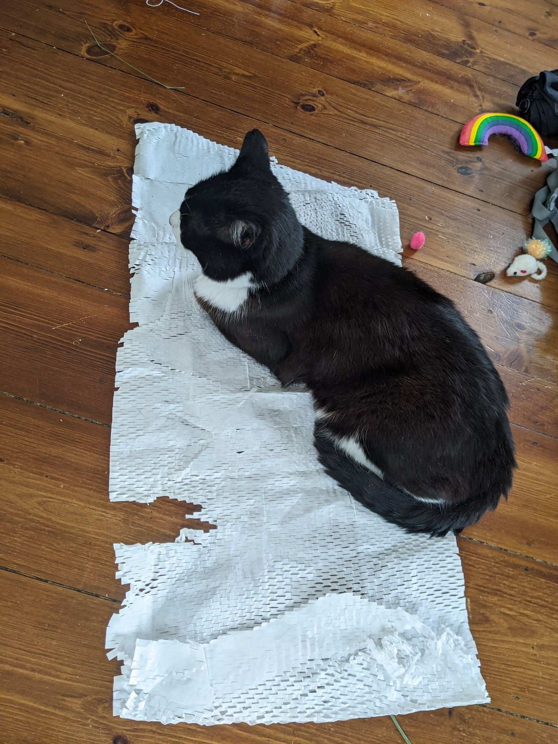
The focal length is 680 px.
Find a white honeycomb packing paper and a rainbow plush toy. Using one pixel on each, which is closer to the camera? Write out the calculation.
White honeycomb packing paper: at (262, 507), depth ~ 71.6 cm
Rainbow plush toy: at (504, 128), depth ~ 96.2 cm
Depths: 71.6 < 96.2
Answer: white honeycomb packing paper
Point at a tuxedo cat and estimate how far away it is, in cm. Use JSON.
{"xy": [355, 349], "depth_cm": 68.2}
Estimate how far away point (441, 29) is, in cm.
101.6
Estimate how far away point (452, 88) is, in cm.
98.2
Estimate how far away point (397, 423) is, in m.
0.661
